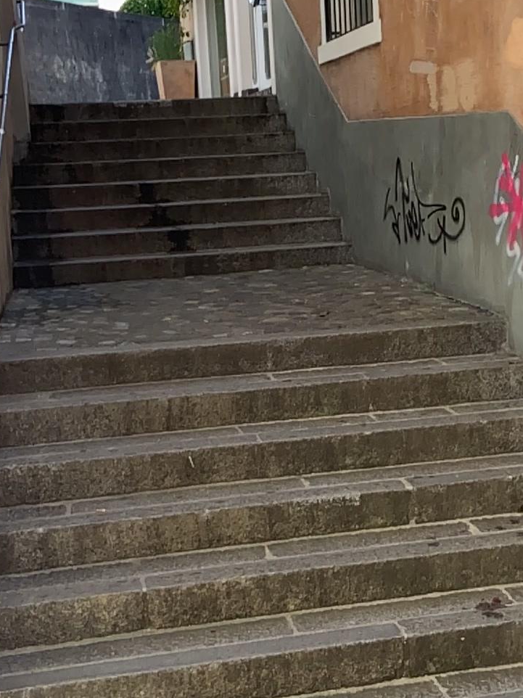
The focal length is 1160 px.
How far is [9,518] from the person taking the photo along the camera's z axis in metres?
4.49

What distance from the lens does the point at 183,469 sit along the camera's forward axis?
15.6 feet

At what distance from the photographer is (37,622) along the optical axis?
163 inches

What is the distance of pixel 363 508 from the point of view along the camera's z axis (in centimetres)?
461

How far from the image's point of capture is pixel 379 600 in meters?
4.23

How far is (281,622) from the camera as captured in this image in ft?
13.6
